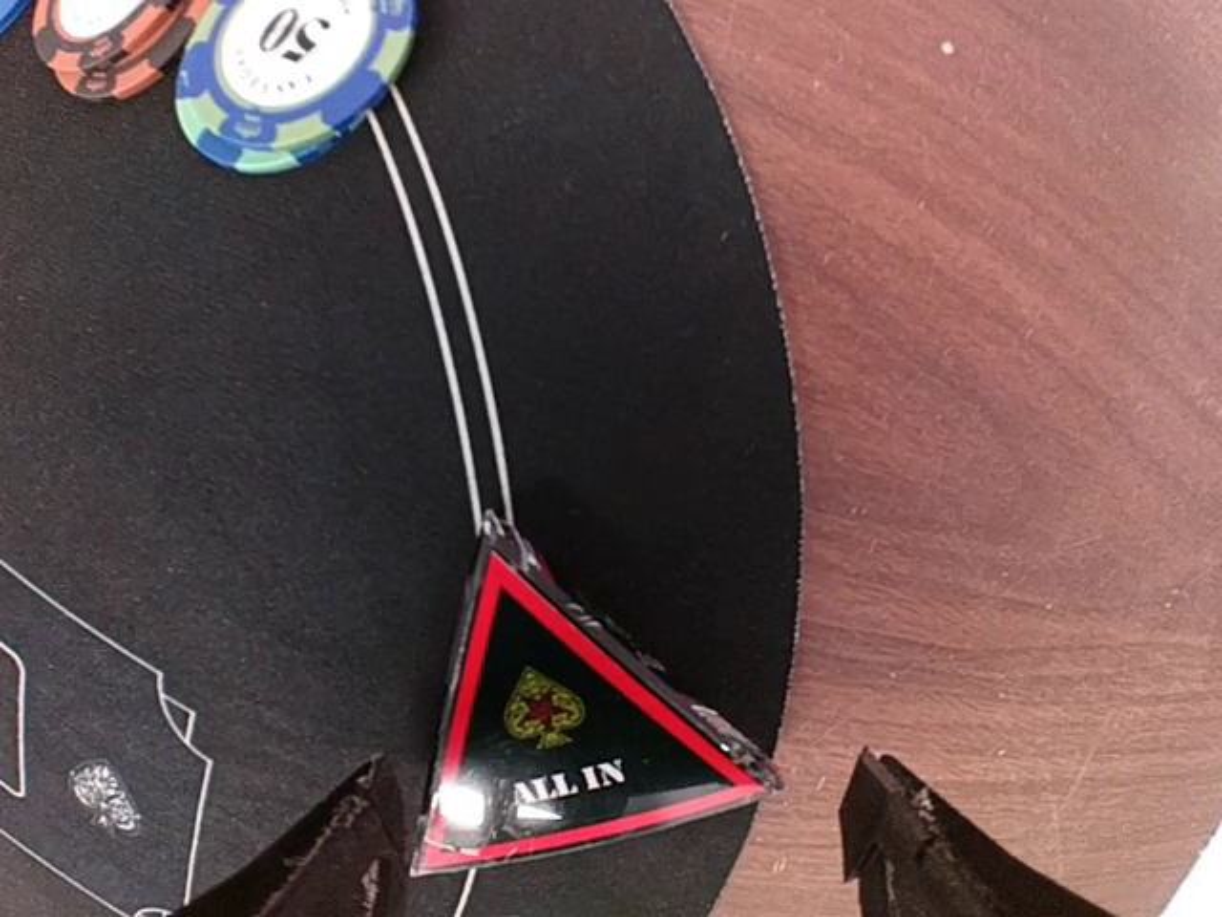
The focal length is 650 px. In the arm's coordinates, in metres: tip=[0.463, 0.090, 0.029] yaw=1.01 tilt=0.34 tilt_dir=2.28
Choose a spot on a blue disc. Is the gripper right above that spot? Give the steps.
Blue disc: pixel (273, 77)
Where the gripper would land: (628, 790)
Offset right in the image ≈ -0.052 m
Offset up in the image ≈ 0.115 m
Image right, in the arm's axes = (cos(yaw), sin(yaw)) = (cos(1.01), sin(1.01)) = (0.532, 0.847)
Image up, in the arm's axes = (-sin(yaw), cos(yaw)) = (-0.847, 0.532)
Move = offset right × image right + offset up × image up = -0.052 × (0.532, 0.847) + 0.115 × (-0.847, 0.532) = (-0.125, 0.017) m
Target = tip + move = (0.463, 0.090) + (-0.125, 0.017) = (0.338, 0.107) m
Distance to move = √((-0.125)² + 0.017²) = 0.126 m
Lined up (within 0.02 m)? 0.126 ≥ 0.02, so no
